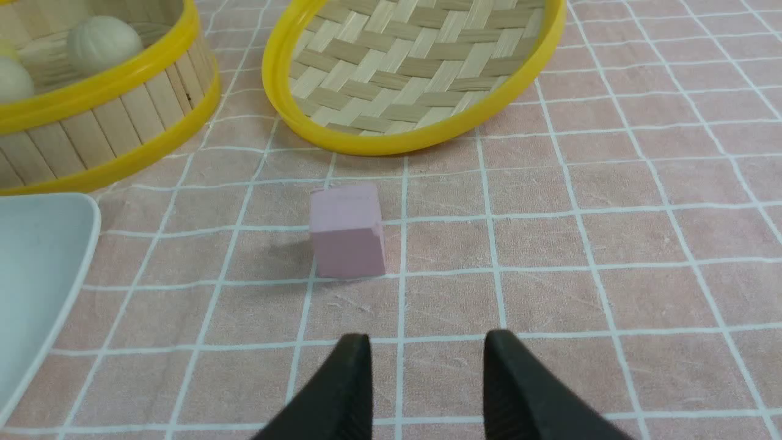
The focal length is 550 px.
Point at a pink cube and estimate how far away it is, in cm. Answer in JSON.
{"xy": [346, 231], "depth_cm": 26.6}
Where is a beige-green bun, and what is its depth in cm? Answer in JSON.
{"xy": [104, 35], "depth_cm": 39.2}
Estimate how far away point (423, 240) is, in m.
0.30
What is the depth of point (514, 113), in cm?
39.1
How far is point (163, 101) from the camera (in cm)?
37.8
